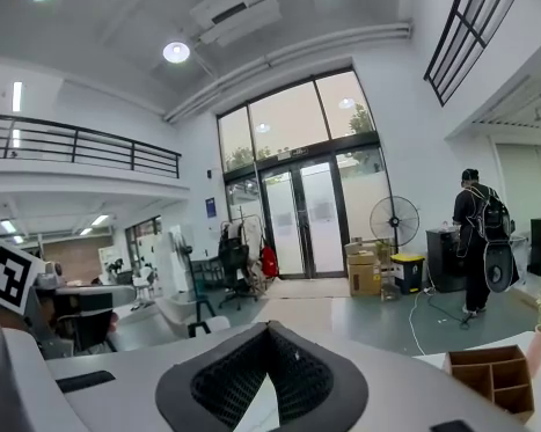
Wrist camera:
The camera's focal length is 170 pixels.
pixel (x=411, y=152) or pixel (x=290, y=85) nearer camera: pixel (x=411, y=152)
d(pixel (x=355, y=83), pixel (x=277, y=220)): 3.5 m
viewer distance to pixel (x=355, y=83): 3.2 m
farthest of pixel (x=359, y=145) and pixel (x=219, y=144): pixel (x=219, y=144)
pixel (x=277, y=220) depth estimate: 3.8 m
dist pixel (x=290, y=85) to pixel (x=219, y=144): 2.3 m
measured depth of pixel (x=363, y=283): 2.3 m
